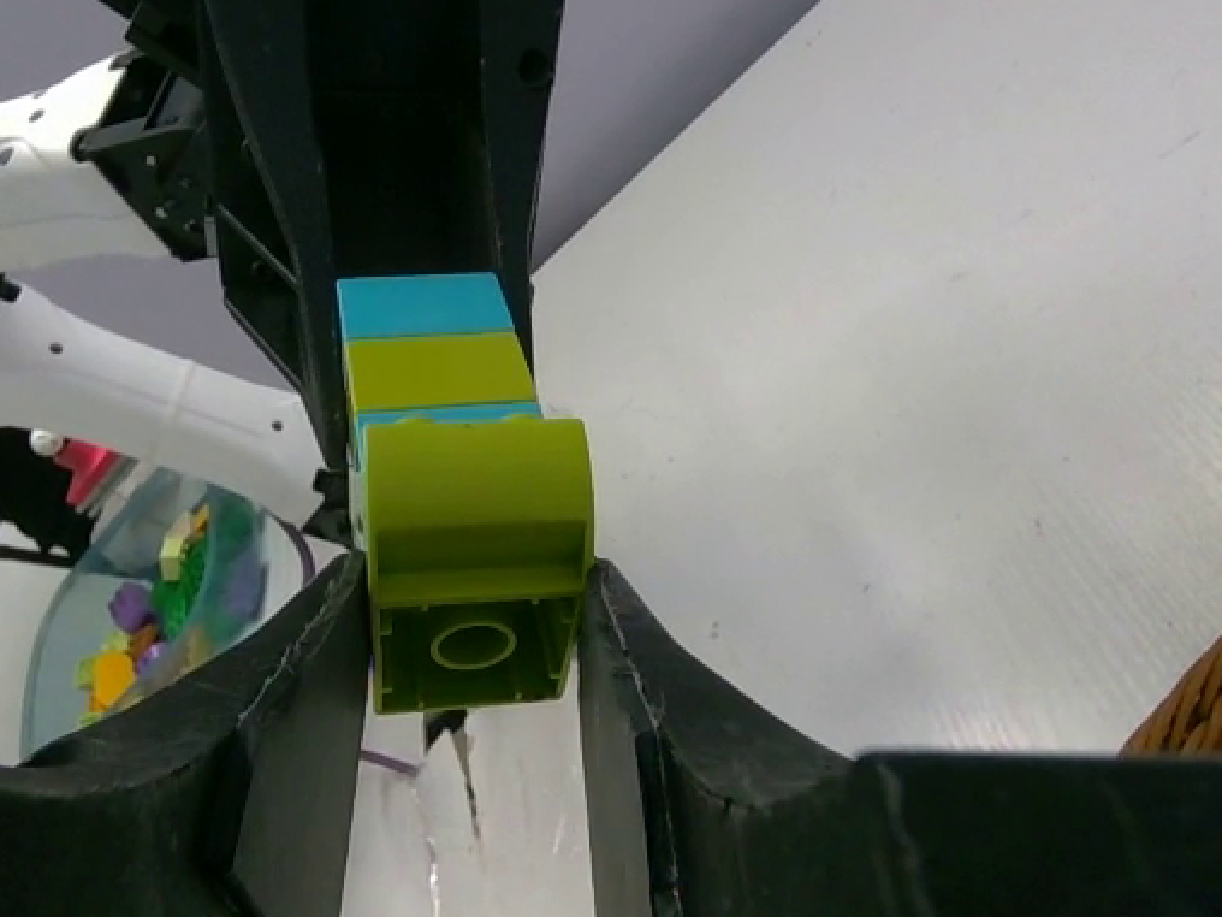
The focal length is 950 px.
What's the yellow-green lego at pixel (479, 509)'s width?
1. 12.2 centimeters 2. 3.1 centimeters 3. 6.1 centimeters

2.

